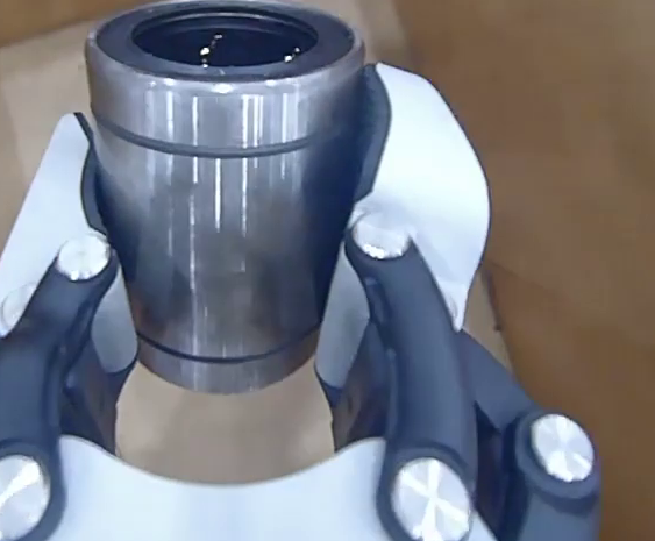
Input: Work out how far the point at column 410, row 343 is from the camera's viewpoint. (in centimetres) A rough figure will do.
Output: about 8 centimetres
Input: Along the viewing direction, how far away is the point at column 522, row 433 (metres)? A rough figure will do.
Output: about 0.08 metres
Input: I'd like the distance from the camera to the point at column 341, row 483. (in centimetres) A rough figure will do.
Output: about 7 centimetres
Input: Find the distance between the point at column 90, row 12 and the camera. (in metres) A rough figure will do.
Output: about 0.21 metres
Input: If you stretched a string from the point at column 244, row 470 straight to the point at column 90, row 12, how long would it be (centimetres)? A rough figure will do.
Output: about 21 centimetres
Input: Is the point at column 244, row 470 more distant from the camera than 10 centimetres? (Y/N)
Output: Y
